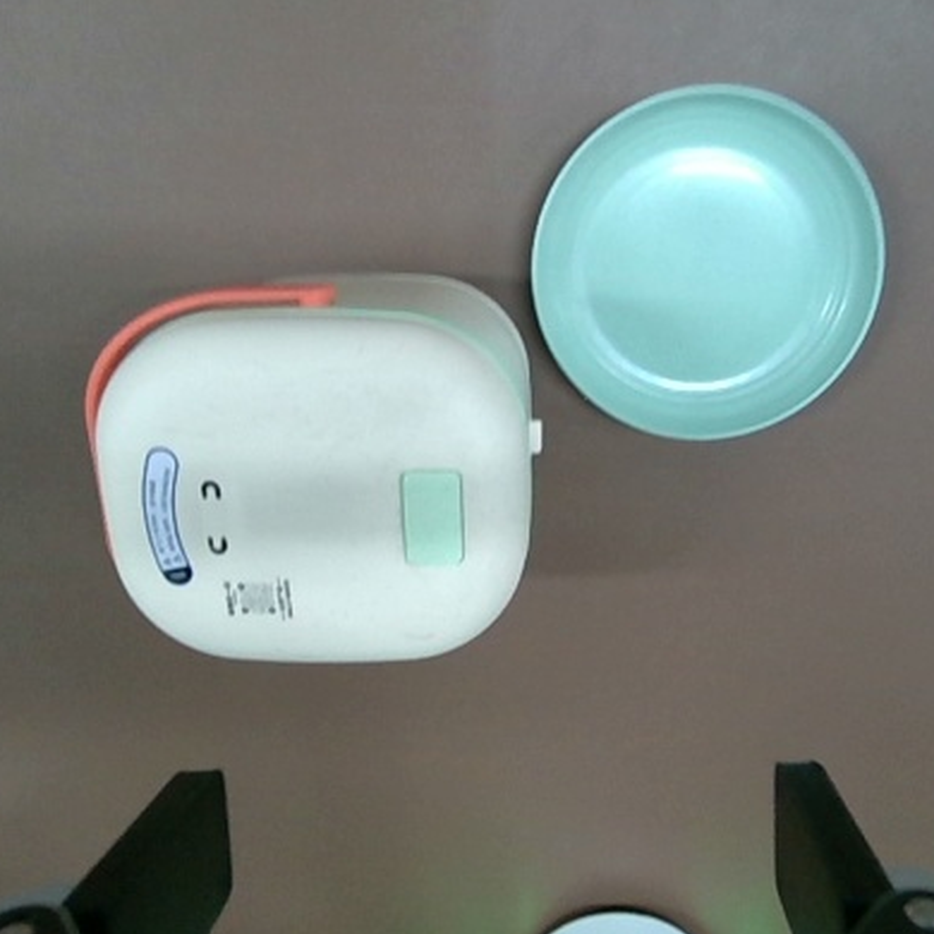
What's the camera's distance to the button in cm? 40
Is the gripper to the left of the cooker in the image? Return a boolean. false
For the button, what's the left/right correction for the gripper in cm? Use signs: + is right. -5
